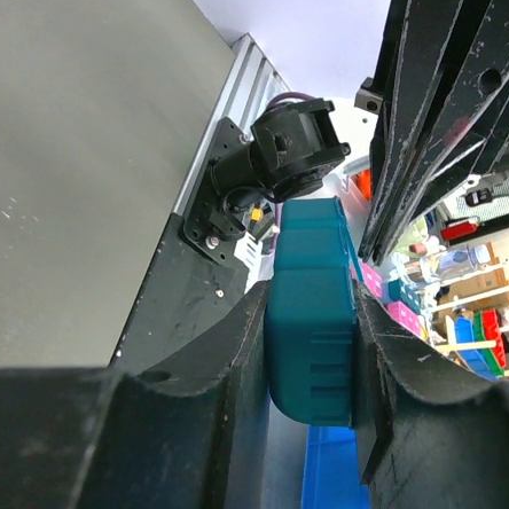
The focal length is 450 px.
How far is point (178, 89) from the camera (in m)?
0.51
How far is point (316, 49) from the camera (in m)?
0.73
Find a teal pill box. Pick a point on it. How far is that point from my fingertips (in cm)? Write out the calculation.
Where the fingertips would meet: pixel (311, 292), depth ≈ 14.9 cm
Teal pill box: pixel (308, 314), depth ≈ 11.1 cm
Forward = object depth - fingertip depth = 11.1 - 14.9 = -3.8 cm
Right of the fingertips ≈ -0.1 cm
Down from the fingertips ≈ 0.1 cm
Total distance = √(forward² + right² + down²) = √((-3.8)² + (-0.1)² + 0.1²) = 3.8 cm
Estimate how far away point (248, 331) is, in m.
0.10
